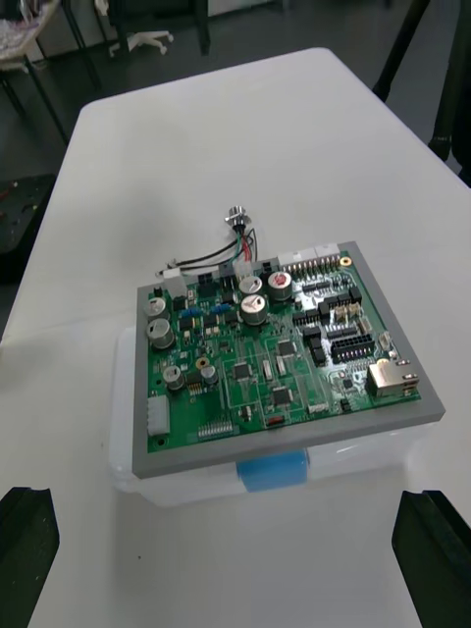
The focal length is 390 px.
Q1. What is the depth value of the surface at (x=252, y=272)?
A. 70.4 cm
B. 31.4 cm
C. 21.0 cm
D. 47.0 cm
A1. B.

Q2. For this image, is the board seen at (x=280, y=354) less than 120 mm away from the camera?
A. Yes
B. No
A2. B.

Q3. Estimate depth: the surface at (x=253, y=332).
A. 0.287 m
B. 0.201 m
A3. A.

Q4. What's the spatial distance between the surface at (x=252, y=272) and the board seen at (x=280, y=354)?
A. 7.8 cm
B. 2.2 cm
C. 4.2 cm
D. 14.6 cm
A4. A.

